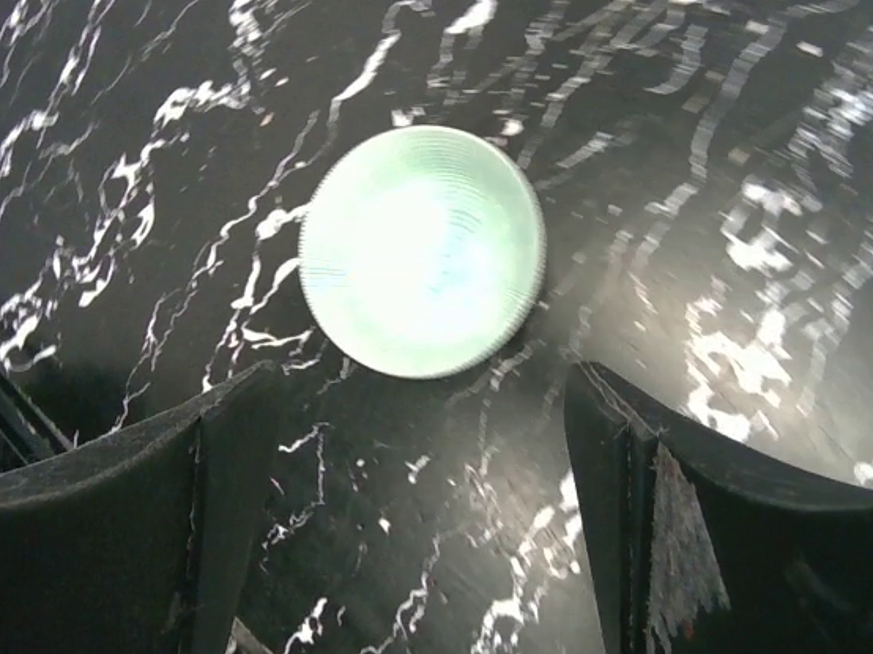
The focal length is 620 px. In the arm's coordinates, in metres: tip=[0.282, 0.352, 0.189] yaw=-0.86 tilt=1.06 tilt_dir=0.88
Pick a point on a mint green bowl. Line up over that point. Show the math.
Mint green bowl: pixel (423, 232)
Going straight down, the gripper lands at: (531, 384)
Offset right in the picture ≈ -0.048 m
Offset up in the picture ≈ 0.074 m
Picture right, in the arm's axes = (cos(yaw), sin(yaw)) = (cos(-0.86), sin(-0.86)) = (0.652, -0.758)
Picture up, in the arm's axes = (-sin(yaw), cos(yaw)) = (0.758, 0.652)
Move = offset right × picture right + offset up × picture up = -0.048 × (0.652, -0.758) + 0.074 × (0.758, 0.652) = (0.025, 0.085) m
Goal = tip + move = (0.282, 0.352) + (0.025, 0.085) = (0.307, 0.437) m
Length of the move = √(0.025² + 0.085²) = 0.089 m
Lined up to begin with (within 0.02 m)? 0.089 ≥ 0.02, so no
